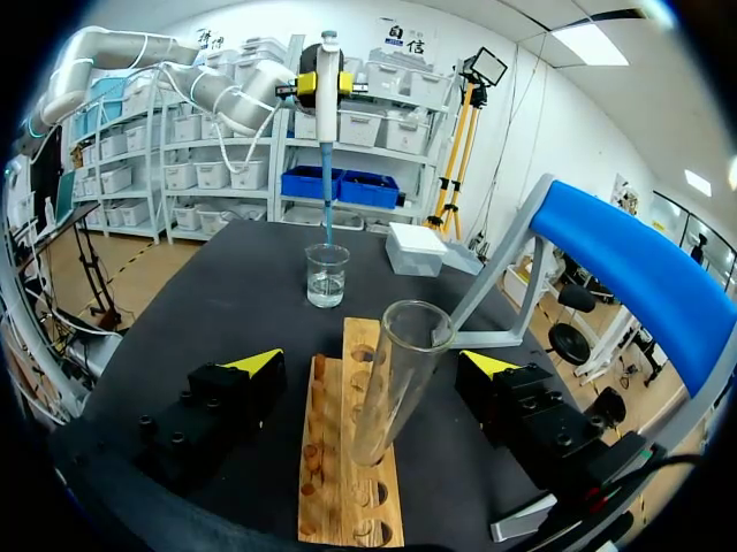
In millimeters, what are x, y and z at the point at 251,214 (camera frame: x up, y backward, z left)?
(460, -1835, 1029)

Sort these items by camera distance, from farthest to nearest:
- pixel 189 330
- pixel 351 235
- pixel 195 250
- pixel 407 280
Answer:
pixel 195 250 > pixel 351 235 > pixel 407 280 > pixel 189 330

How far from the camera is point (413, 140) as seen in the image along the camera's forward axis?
4.873ft

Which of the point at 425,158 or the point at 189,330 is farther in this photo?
the point at 425,158

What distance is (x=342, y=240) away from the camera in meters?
0.589

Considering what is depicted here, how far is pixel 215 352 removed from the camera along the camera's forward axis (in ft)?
0.821

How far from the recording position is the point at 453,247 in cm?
62.4

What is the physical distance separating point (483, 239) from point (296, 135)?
2.095 meters

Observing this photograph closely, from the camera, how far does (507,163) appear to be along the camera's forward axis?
6.977 ft

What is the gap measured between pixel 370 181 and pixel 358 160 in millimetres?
247

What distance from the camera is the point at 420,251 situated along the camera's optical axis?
472mm

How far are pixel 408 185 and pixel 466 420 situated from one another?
2199 mm

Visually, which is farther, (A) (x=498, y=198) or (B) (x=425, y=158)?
(A) (x=498, y=198)

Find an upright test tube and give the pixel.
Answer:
[392, 378]

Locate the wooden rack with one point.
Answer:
[340, 461]

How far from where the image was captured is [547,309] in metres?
1.908

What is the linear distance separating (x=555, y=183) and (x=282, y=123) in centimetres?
172.3

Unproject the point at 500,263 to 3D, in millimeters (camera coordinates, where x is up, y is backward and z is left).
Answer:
(6, -266, -153)

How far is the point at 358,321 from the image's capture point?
238 mm
